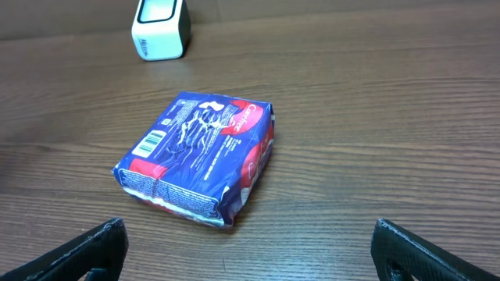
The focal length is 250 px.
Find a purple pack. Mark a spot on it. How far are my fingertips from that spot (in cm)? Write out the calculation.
Where the fingertips would meet: pixel (247, 232), depth ≈ 9.5 cm
Purple pack: pixel (188, 170), depth ≈ 21.5 cm
Forward = object depth − fingertip depth = 21.5 − 9.5 = 12.0 cm
Right of the fingertips ≈ -5.0 cm
Down from the fingertips ≈ -0.8 cm
Straight-line distance = √(forward² + right² + down²) = √(12.0² + (-5.0)² + (-0.8)²) = 13.0 cm
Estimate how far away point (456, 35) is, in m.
0.409
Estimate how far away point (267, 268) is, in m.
0.207
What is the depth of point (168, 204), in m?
0.225
